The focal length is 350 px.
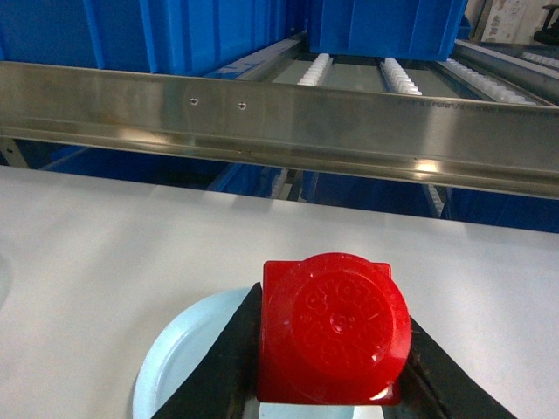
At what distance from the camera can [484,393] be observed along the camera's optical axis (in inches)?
2.50

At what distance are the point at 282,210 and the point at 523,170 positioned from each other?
0.293 metres

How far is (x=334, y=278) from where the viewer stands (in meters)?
0.073

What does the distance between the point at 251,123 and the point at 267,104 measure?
0.031 metres

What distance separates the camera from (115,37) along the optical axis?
0.383 m

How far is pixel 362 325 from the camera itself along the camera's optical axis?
0.066 meters

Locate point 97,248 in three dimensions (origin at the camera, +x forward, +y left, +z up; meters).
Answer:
(0.432, 0.233, -0.039)

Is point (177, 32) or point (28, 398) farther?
point (177, 32)

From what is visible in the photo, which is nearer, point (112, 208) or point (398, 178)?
point (398, 178)

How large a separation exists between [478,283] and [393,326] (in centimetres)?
40.1

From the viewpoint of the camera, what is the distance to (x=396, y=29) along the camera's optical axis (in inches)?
30.29

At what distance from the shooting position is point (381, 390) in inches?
2.65

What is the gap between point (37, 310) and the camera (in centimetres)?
36.5

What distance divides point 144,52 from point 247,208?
228mm

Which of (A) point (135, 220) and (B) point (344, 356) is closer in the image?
(B) point (344, 356)

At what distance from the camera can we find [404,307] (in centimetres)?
7.0

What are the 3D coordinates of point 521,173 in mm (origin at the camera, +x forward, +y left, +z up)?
(389, -265, 49)
